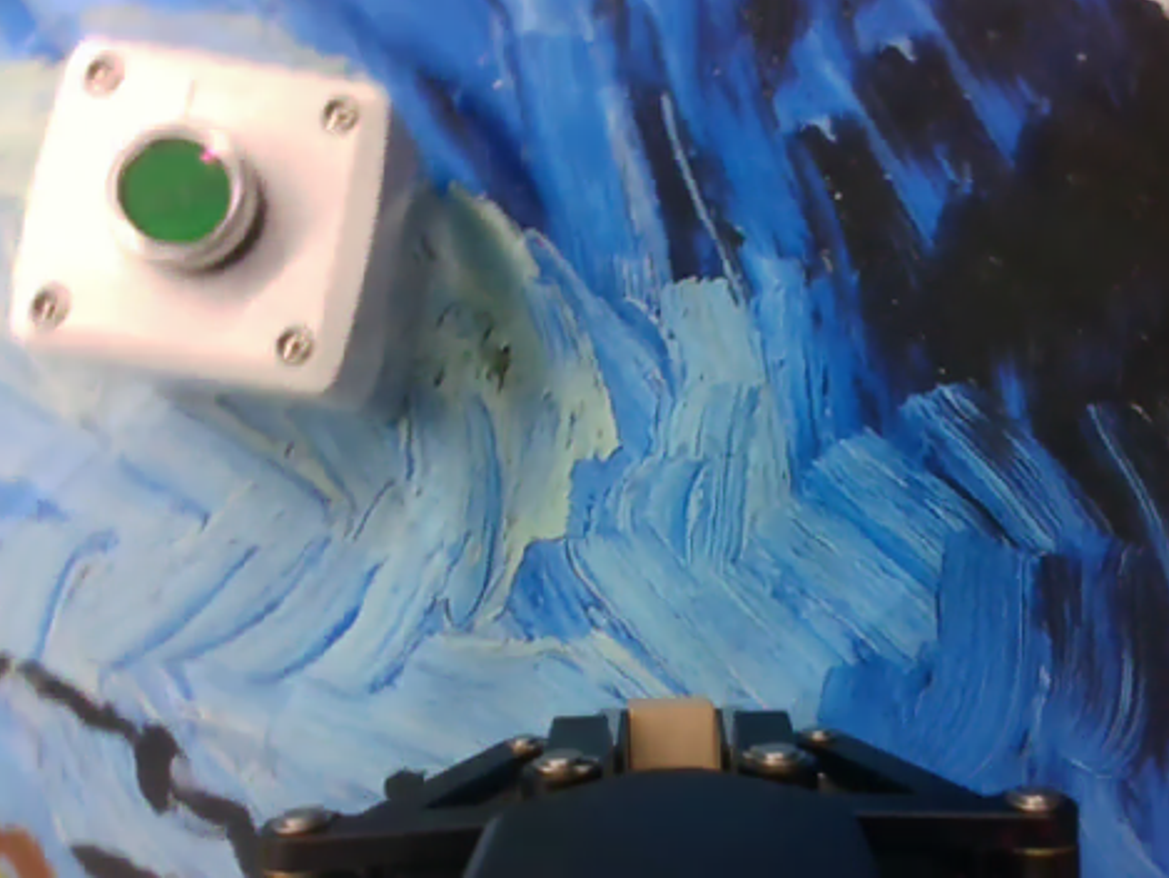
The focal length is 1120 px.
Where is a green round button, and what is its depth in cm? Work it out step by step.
Position in the image: (175, 183)
Edges: (138, 154), (214, 230)
Size in pixels = √((214 - 138)² + (230 - 154)²) = 107 px
Actual size ≈ 2.0 cm
Depth = focal length × actual size / size in pixels = 1120 × 2.0 / 107 = 20.9 cm
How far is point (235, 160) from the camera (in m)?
0.226
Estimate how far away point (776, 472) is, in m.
0.304
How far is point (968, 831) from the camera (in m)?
0.117
